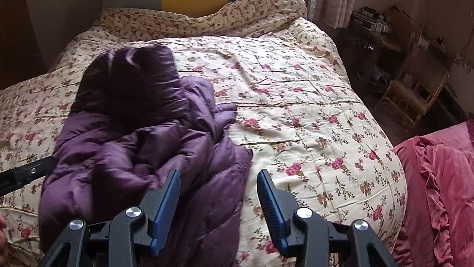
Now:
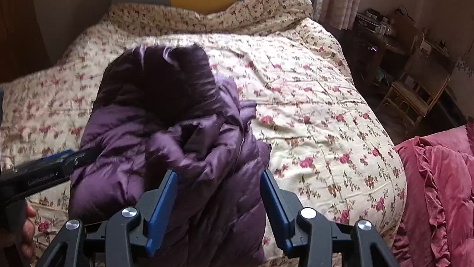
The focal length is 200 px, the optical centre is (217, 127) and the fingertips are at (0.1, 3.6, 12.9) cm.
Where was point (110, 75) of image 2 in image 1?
[84, 80]
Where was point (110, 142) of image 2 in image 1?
[71, 149]
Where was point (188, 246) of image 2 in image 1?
[153, 261]
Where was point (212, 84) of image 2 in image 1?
[176, 85]
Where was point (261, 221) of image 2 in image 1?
[233, 237]
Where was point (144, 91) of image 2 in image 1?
[110, 96]
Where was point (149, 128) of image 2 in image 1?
[111, 135]
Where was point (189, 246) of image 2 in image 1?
[155, 261]
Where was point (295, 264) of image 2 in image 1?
out of view
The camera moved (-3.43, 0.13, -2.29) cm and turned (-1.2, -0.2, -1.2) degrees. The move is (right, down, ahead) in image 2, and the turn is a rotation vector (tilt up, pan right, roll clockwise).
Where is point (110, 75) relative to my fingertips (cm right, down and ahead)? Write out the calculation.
In image 1: (84, 80)
Lens distortion: too large to triangulate
Depth ≈ 25.4 cm
Right of the camera ≈ -15.5 cm
Down from the camera ≈ -7.5 cm
Offset = (right, down, depth) - fingertips = (-15.5, -7.5, 25.4) - (0.1, 3.6, 12.9) = (-15.6, -11.1, 12.5) cm
Between the fingers? no
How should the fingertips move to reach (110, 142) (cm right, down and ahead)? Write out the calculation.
In image 1: (71, 149)
Lens distortion: too large to triangulate
Depth ≈ 19.5 cm
Right of the camera ≈ -11.6 cm
Down from the camera ≈ 1.6 cm
Offset = (right, down, depth) - fingertips = (-11.6, 1.6, 19.5) - (0.1, 3.6, 12.9) = (-11.7, -2.0, 6.6) cm
Between the fingers? no
